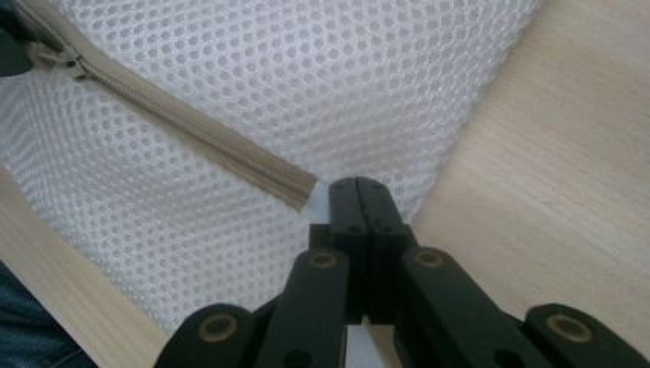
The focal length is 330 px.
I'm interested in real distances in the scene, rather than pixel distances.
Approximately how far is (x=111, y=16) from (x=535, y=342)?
150mm

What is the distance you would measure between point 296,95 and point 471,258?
0.08 metres

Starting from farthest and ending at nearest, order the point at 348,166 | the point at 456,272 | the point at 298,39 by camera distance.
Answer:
1. the point at 298,39
2. the point at 348,166
3. the point at 456,272

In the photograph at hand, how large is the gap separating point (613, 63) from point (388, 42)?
0.230 ft

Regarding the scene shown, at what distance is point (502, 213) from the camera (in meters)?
0.11

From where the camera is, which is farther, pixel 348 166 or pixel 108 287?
pixel 108 287

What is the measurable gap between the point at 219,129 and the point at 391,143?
58 millimetres

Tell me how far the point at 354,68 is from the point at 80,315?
0.468ft

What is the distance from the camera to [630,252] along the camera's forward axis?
98 mm

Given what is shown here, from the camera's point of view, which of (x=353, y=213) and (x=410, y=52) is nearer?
(x=353, y=213)

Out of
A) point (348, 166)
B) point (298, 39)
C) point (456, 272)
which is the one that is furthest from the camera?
point (298, 39)

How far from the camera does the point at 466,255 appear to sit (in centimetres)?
10.7

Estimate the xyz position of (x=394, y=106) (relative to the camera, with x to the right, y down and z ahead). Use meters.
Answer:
(0.023, -0.026, 0.110)

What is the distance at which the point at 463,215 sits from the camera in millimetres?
108

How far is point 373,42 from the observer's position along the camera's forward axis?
0.11 meters

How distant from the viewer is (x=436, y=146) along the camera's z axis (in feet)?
0.36

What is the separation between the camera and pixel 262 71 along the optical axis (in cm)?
11.6

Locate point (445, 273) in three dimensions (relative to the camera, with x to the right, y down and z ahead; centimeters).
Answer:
(2.2, 1.7, 6.2)

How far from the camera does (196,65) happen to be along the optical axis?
119 millimetres

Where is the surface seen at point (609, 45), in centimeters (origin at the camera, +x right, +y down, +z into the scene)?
(8.9, -4.3, 10.4)

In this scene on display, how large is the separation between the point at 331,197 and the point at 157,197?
7.2 cm

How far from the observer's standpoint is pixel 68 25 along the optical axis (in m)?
0.12

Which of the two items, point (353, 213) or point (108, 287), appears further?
point (108, 287)
